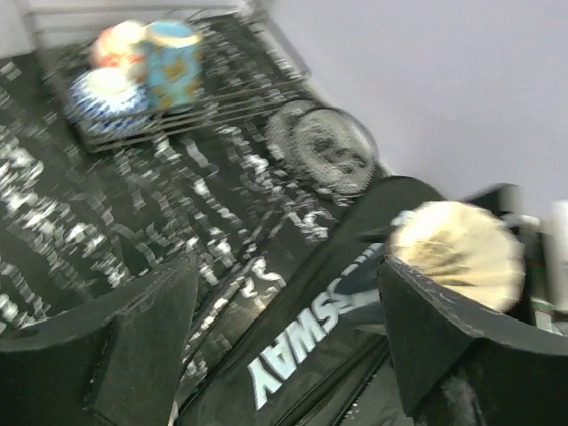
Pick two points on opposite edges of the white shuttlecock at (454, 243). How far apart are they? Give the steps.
True size ≈ 6.5 cm
Edges: (408, 220), (522, 277)
Size in pixels = √((522 − 408)² + (277 − 220)²) = 127 px
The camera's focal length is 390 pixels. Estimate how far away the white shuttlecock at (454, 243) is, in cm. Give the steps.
Distance from the camera = focal length × true size / size in pixels = 390 × 6.5 / 127 = 20.0 cm
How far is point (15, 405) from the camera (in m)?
0.056
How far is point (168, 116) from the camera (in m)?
0.670
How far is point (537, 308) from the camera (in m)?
0.230
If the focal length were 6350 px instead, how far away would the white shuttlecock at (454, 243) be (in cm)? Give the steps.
Distance from the camera = focal length × true size / size in pixels = 6350 × 6.5 / 127 = 325.0 cm
